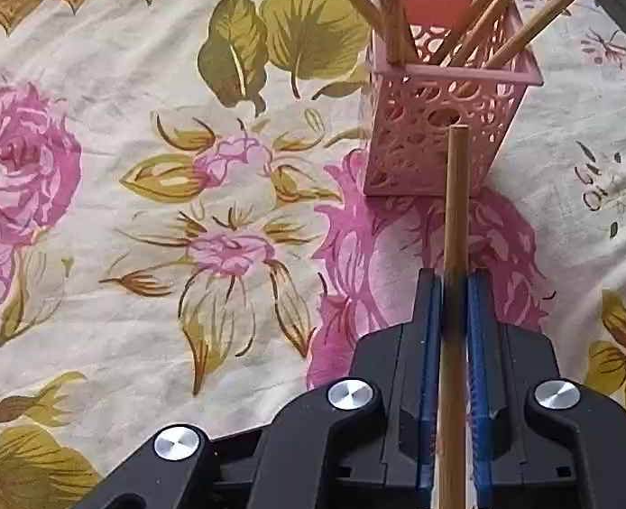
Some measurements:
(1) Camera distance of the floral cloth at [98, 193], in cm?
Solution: 30.5 centimetres
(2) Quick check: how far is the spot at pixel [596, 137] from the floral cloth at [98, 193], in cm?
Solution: 32.1 centimetres
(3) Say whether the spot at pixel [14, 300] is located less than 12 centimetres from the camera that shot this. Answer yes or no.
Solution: No
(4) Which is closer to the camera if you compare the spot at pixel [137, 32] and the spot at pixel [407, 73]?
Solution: The spot at pixel [407, 73]
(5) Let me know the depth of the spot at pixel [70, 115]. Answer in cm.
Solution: 32.7 centimetres
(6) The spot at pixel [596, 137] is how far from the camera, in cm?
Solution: 33.6 centimetres
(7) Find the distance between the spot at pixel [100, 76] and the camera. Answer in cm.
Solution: 34.3 centimetres
